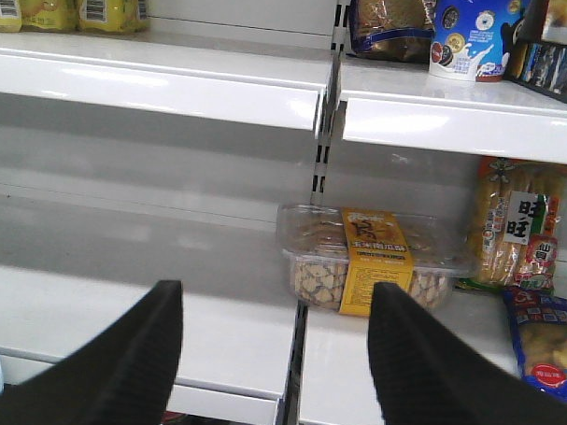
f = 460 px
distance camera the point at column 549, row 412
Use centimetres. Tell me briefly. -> 6.6 cm or so.
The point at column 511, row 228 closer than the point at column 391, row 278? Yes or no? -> no
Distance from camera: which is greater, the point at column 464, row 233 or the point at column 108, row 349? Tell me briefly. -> My answer is the point at column 464, row 233.
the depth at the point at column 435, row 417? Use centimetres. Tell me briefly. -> I'd estimate 7.8 cm.
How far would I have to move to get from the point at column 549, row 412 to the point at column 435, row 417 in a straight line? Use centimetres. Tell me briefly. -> Best guess: 1.8 cm.
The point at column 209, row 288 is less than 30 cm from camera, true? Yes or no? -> no
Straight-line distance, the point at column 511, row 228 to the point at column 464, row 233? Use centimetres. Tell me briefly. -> Looks like 7.9 cm.
